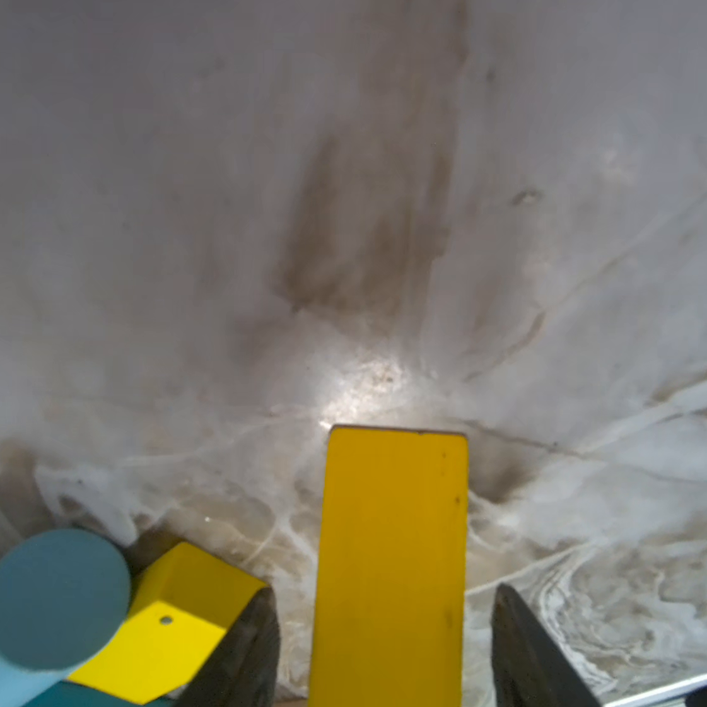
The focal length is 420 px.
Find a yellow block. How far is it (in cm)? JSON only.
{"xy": [385, 687], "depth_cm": 7.7}
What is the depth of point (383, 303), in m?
0.071
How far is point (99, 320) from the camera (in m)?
0.073
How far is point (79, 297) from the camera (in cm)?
7.1
